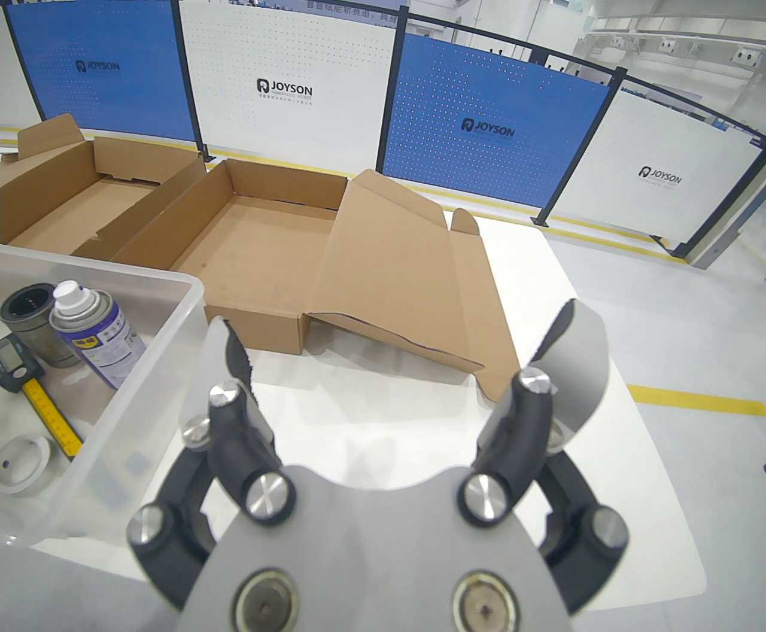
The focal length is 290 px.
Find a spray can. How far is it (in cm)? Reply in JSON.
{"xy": [99, 336], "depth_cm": 20.7}
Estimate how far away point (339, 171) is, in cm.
240.0
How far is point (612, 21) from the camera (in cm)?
238.8
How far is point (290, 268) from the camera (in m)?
0.41
